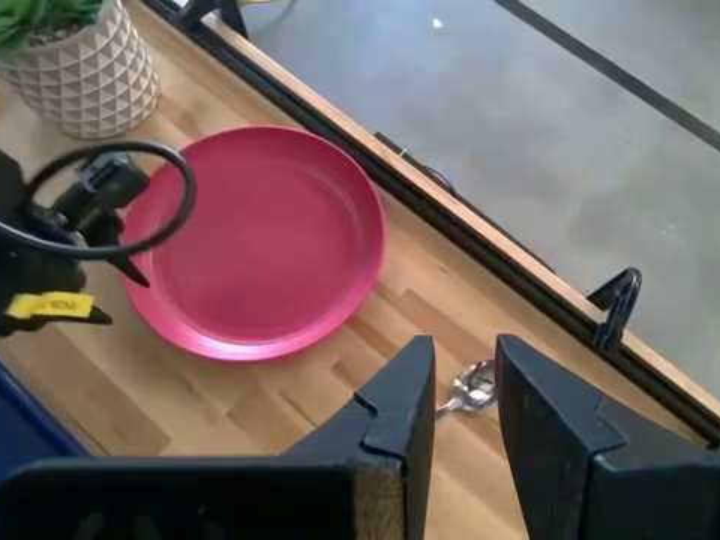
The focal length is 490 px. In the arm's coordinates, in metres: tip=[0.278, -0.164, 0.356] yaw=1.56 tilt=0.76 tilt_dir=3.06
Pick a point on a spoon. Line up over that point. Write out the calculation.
Spoon: pixel (471, 396)
Spot straight below the gripper: (409, 446)
Error right in the picture ≈ 0.059 m
Error up in the picture ≈ 0.044 m
Picture right, in the arm's axes = (cos(yaw), sin(yaw)) = (cos(1.56), sin(1.56)) = (0.011, 1.000)
Picture up, in the arm's axes = (-sin(yaw), cos(yaw)) = (-1.000, 0.011)
Move = error right × picture right + error up × picture up = 0.059 × (0.011, 1.000) + 0.044 × (-1.000, 0.011) = (-0.043, 0.059) m
Target = tip + move = (0.278, -0.164) + (-0.043, 0.059) = (0.235, -0.105) m
Length of the move = √((-0.043)² + 0.059²) = 0.073 m
Lined up before moving (within 0.02 m)? 0.073 ≥ 0.02, so no
